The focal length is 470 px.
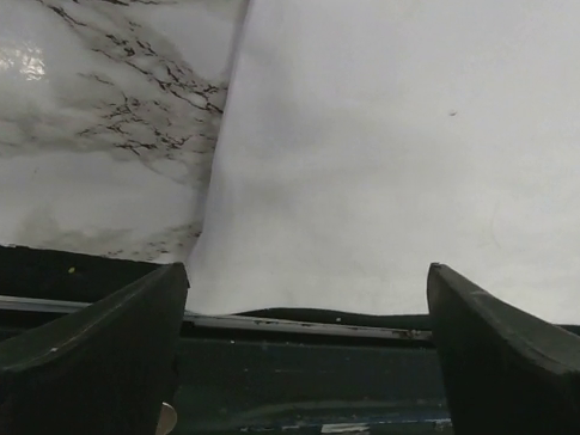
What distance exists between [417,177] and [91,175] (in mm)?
137

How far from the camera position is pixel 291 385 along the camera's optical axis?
260 millimetres

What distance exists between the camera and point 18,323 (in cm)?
19.8

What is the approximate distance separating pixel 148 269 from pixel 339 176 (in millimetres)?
90

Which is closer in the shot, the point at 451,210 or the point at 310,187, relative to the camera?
the point at 310,187

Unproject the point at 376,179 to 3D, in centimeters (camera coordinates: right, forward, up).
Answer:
(3.9, 20.8, 1.7)

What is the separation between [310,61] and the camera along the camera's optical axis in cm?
17.4

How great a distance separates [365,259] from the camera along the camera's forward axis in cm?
23.0

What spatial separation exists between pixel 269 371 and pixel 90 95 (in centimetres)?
16.1

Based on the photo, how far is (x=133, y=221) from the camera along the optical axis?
18.9 centimetres

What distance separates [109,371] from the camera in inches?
4.01

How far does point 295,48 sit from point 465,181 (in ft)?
0.36

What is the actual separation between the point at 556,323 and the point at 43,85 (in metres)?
0.33

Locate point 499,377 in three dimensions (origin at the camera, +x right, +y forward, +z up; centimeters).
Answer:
(4.1, 8.9, -3.2)

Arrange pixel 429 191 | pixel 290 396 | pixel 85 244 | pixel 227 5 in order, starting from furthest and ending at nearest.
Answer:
pixel 290 396
pixel 429 191
pixel 85 244
pixel 227 5

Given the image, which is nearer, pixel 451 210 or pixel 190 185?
pixel 190 185

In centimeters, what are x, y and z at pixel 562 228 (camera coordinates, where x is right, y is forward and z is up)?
(16.1, 26.4, -0.7)

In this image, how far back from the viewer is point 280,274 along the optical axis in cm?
22.1

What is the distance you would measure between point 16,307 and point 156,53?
11.7cm

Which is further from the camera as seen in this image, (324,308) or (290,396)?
(290,396)

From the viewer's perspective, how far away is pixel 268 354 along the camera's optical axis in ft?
0.80

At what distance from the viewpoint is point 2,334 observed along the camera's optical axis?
0.643ft

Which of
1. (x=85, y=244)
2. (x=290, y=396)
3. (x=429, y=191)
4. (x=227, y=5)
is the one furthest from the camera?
(x=290, y=396)
